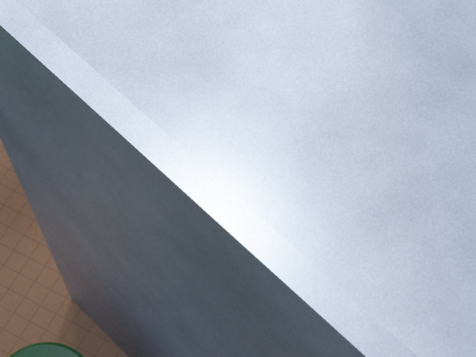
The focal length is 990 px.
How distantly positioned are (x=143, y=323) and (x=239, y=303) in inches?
7.30

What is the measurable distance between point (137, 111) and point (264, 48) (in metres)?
0.049

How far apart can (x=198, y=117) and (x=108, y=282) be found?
0.730 ft

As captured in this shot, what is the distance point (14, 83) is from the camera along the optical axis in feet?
1.252

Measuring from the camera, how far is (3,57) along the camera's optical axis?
1.204 feet

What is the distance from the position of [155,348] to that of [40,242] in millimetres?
180

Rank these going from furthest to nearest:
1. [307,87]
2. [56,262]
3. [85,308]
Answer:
[85,308], [56,262], [307,87]

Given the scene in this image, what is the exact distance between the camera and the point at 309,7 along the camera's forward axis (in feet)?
1.127

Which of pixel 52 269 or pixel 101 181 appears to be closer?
pixel 101 181

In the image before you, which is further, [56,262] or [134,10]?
[56,262]

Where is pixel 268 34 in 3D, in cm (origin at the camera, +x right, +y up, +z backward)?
(1.1, 4.9, -33.8)

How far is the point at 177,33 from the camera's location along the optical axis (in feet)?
1.112

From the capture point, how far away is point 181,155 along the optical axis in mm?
317

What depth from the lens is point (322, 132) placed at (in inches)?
12.64

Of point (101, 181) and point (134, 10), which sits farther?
point (101, 181)

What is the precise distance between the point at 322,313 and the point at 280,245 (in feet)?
0.082

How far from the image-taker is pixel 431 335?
290 millimetres

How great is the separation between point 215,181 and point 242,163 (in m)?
0.011

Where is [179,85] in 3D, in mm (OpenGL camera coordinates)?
(-19, 31, -329)

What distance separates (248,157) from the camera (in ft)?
1.040

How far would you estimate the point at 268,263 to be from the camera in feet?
0.985

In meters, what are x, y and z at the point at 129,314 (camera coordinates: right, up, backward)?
(-0.060, -0.075, -0.547)

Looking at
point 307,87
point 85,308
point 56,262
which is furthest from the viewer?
point 85,308
